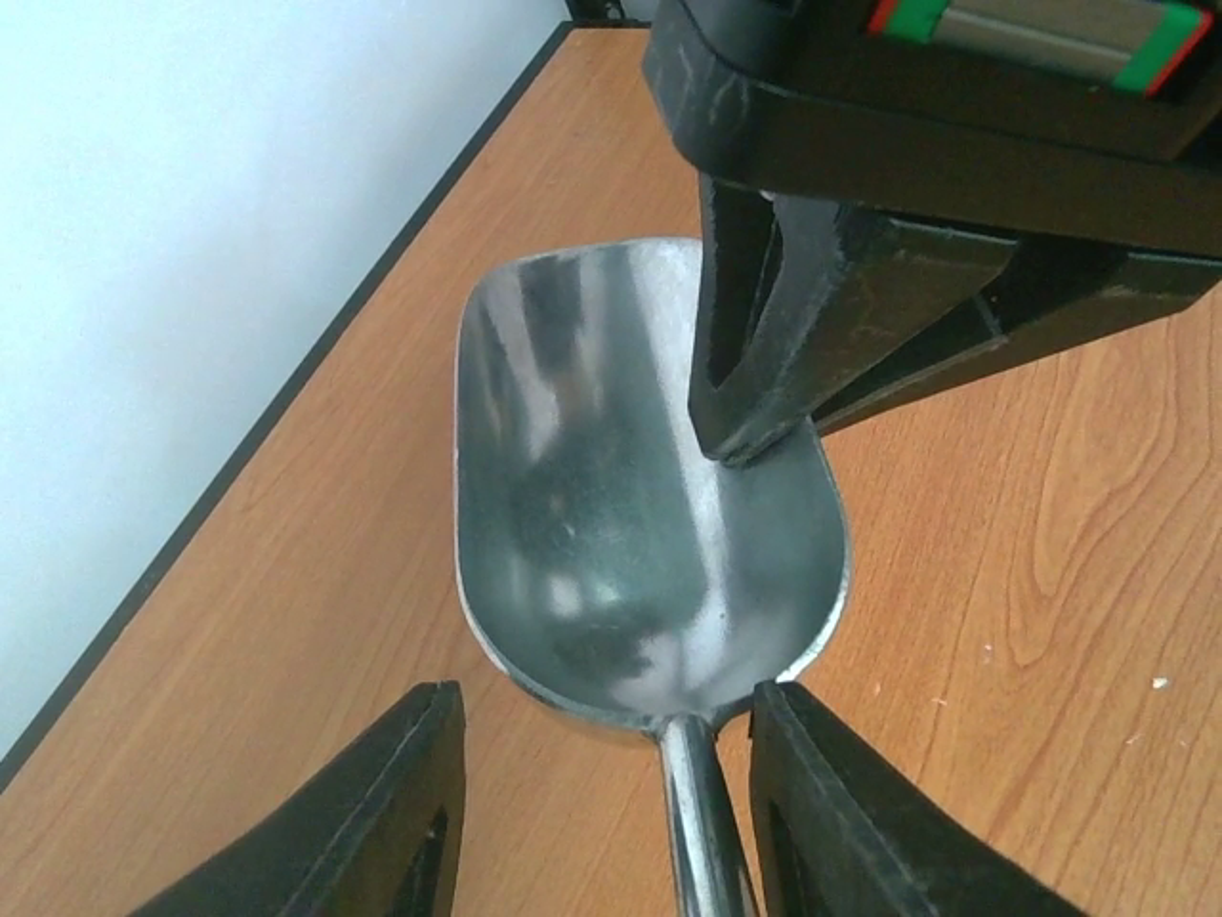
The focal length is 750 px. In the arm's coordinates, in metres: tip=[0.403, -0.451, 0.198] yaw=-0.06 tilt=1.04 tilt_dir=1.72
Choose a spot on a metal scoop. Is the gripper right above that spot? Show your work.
Metal scoop: at (631, 497)
Spot straight below the gripper: (611, 733)
Offset right in the picture ~ -0.006 m (measured in the arm's xy plane; from this camera angle, the point appears right of the landing spot)
Offset up in the picture ~ 0.052 m
Picture right, in the arm's axes = (cos(yaw), sin(yaw)) = (cos(-0.06), sin(-0.06)) = (0.998, -0.060)
Picture up, in the arm's axes = (-sin(yaw), cos(yaw)) = (0.060, 0.998)
Move = offset right * picture right + offset up * picture up = -0.006 * (0.998, -0.060) + 0.052 * (0.060, 0.998) = (-0.003, 0.052) m
Target = tip + move = (0.403, -0.451) + (-0.003, 0.052) = (0.400, -0.399) m
Length of the move = sqrt((-0.003)**2 + 0.052**2) = 0.052 m
Lined up (within 0.02 m)? 0.052 >= 0.02, so no
